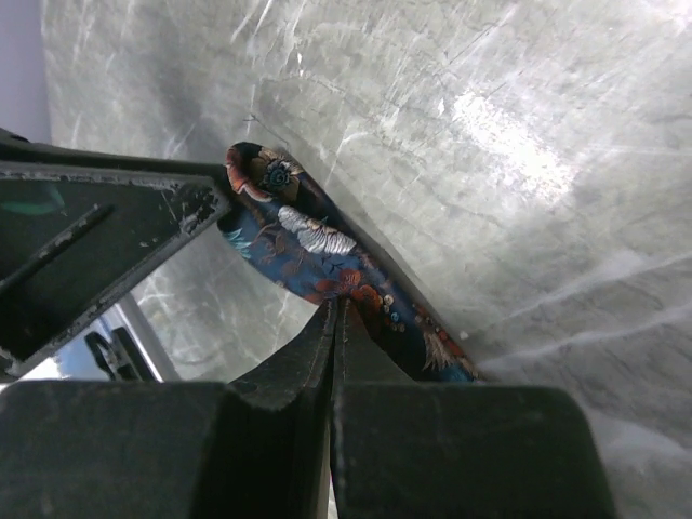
### what depth is the point at 103,180 at
Reply in plain English.
130 millimeters.

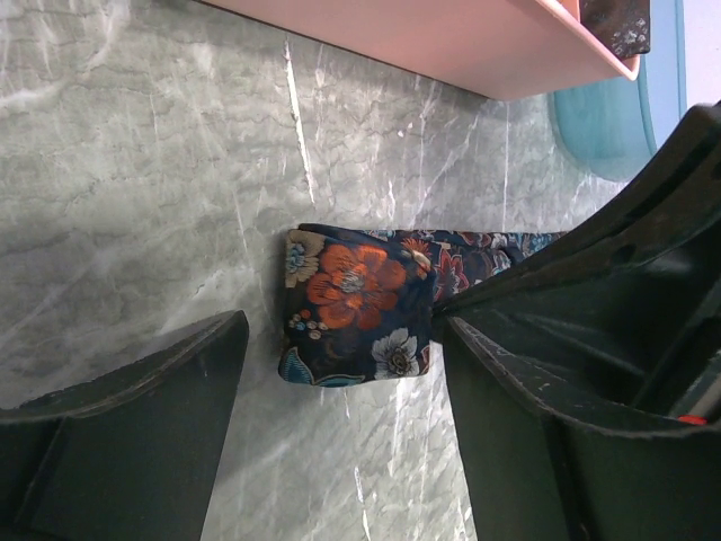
### what depth is the point at 51,176 at
Reply in plain English.
114 millimeters.

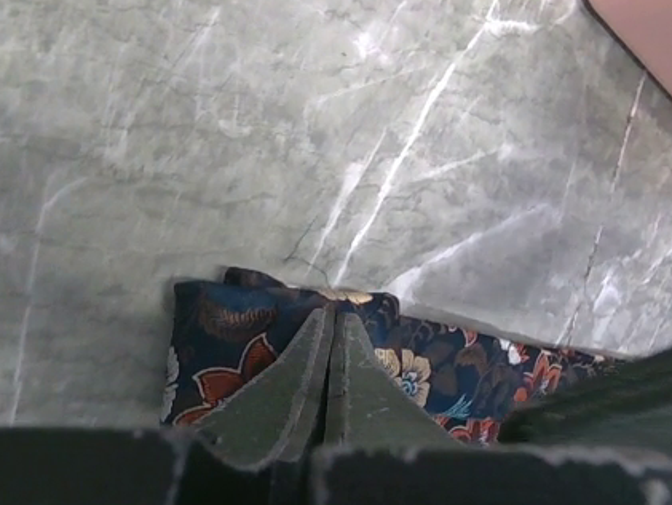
### what depth is the point at 286,83 at
Reply in plain English.
166 millimeters.

